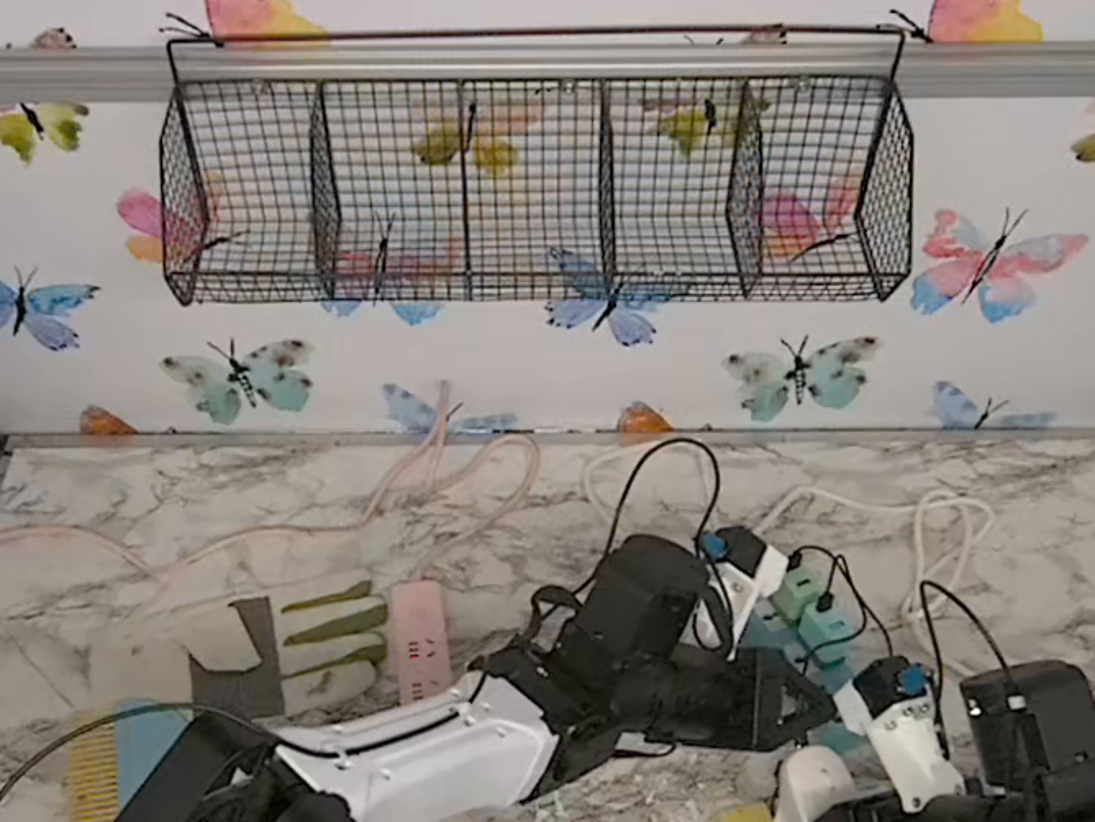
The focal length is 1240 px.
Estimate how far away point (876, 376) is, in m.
1.224
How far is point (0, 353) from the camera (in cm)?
118.9
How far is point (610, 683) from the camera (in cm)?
72.8
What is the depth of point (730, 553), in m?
0.823
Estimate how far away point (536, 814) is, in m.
0.977
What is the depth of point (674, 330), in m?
1.190
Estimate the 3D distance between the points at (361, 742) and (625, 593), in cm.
19.8
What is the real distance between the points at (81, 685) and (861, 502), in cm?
73.2
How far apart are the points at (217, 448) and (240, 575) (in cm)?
17.5
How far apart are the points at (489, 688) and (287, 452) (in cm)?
61.8
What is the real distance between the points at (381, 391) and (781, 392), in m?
0.402
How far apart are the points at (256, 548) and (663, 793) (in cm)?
44.0
